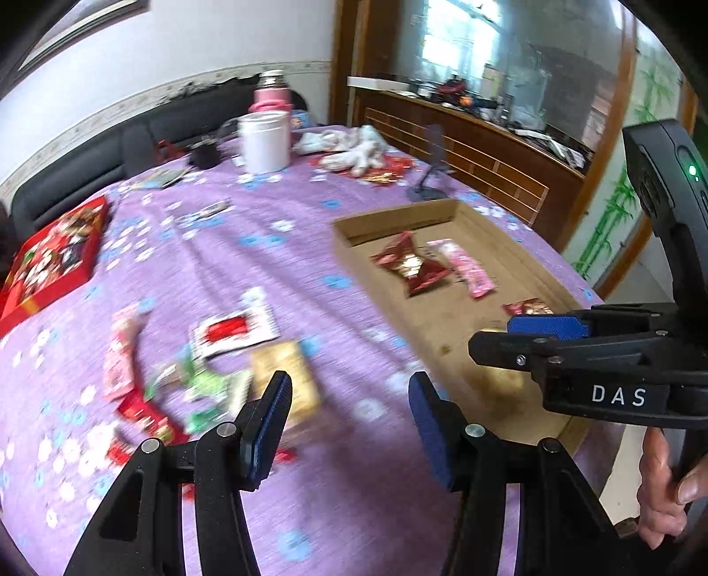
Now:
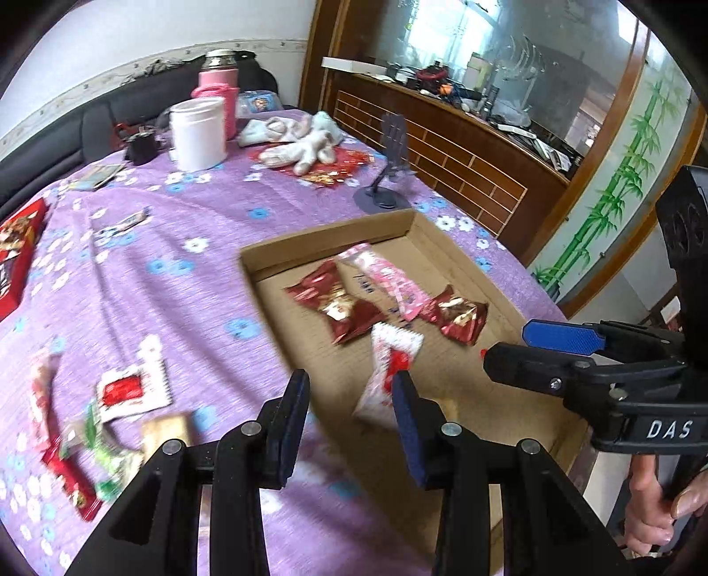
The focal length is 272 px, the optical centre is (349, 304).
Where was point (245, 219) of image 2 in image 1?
[321, 207]
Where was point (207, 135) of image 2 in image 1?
[275, 143]
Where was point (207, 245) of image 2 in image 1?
[293, 225]
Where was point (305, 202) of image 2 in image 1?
[367, 197]
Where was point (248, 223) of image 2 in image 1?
[325, 210]
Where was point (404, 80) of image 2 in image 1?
[427, 95]
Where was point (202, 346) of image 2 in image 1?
[303, 293]
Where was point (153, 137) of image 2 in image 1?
[215, 146]
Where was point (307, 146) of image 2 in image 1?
[360, 153]
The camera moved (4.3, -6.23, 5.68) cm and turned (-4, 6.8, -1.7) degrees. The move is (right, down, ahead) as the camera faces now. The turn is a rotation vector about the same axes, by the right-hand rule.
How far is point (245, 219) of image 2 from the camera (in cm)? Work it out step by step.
In image 1: (321, 207)
Lens distortion: too large to triangulate
Depth by eye: about 28.3 cm
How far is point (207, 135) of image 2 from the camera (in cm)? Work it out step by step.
In image 1: (275, 143)
Lens distortion: too large to triangulate
Depth by eye: about 29.7 cm
